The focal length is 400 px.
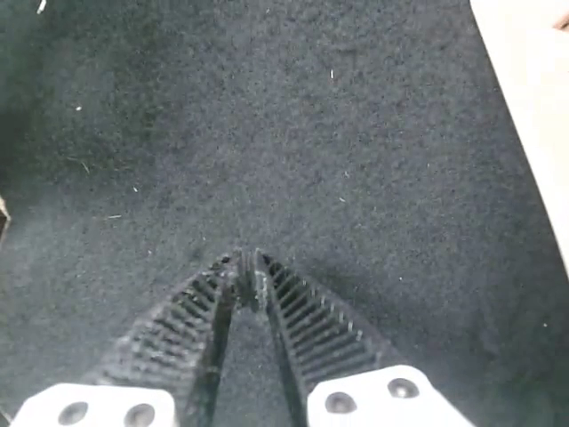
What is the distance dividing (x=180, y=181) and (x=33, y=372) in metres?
0.084

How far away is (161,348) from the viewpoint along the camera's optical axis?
8.7cm

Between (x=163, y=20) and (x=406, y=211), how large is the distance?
0.122 meters

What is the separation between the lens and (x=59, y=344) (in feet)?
0.459

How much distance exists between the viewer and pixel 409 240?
6.12 inches

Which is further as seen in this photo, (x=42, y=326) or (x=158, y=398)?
(x=42, y=326)

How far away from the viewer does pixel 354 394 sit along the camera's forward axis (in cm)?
7.6

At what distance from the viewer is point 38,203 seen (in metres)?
0.146

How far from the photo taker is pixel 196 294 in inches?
4.06

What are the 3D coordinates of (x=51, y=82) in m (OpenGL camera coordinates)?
(-0.095, 0.052, -0.159)

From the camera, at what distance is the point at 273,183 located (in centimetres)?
15.6

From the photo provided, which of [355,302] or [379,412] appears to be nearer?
[379,412]

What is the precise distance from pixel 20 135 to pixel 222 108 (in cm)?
8.0

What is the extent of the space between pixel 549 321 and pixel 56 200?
0.189 metres

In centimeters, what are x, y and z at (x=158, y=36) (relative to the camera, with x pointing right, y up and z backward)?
(-5.2, 7.0, -15.9)

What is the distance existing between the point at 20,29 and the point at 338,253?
0.155 meters

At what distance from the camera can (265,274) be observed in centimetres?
11.7

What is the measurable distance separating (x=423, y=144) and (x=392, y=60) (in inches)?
1.39

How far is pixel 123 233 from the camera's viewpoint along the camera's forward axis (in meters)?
0.144

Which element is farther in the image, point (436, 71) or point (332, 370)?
point (436, 71)

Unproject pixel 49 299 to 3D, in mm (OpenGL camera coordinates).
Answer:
(-85, -30, -142)
